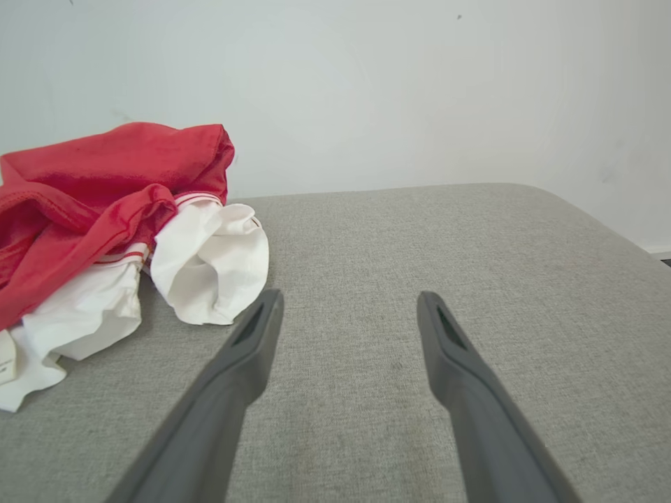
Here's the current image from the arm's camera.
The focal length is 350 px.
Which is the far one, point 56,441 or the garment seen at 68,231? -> the garment seen at 68,231
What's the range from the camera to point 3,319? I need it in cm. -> about 18.9 centimeters
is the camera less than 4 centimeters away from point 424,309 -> no
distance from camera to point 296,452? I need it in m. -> about 0.160 meters
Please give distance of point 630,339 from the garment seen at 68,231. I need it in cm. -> about 36.1 centimeters
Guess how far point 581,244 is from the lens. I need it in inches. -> about 11.9 inches
